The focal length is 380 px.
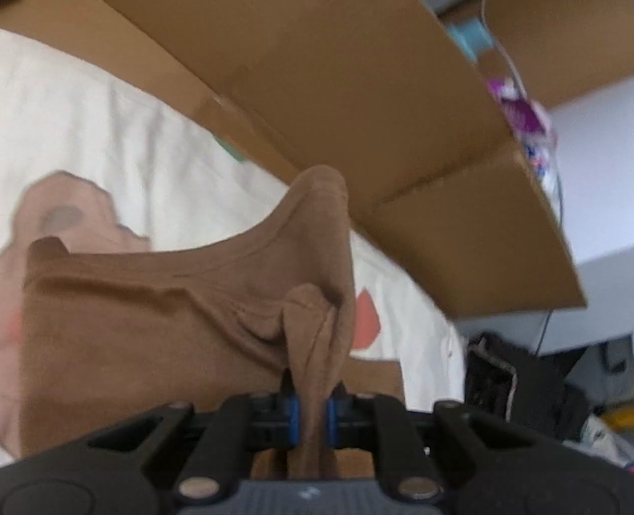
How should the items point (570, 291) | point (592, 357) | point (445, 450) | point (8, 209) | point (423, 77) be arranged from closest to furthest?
point (445, 450), point (8, 209), point (423, 77), point (570, 291), point (592, 357)

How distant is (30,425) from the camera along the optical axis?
0.117 metres

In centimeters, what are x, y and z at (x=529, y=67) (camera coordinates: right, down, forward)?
(35.1, -32.3, 49.1)

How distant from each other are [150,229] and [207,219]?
5.2 cm

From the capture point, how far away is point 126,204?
24.4cm

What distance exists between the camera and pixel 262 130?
38.4 centimetres

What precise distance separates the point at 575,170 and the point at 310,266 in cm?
50.3

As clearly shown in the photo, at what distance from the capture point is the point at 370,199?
417 mm

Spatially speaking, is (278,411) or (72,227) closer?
(278,411)

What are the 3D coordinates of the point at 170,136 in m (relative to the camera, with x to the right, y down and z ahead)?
(-0.122, -0.103, 0.286)

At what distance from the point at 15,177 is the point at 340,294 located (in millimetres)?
227

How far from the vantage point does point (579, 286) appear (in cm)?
35.3

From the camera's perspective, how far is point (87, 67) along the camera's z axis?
24.2 centimetres

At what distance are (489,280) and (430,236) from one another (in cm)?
9.5

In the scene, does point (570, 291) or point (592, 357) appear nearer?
point (570, 291)

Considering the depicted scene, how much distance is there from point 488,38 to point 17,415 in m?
0.531

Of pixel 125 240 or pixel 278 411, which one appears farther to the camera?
pixel 125 240

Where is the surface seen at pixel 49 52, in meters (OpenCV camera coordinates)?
(-0.218, -0.177, 0.216)

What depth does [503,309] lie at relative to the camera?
1.486 feet

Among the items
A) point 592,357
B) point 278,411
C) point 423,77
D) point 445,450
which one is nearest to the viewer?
point 445,450

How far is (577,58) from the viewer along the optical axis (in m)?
0.443

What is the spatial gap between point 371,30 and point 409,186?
0.560ft

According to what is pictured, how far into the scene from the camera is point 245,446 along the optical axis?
0.242ft
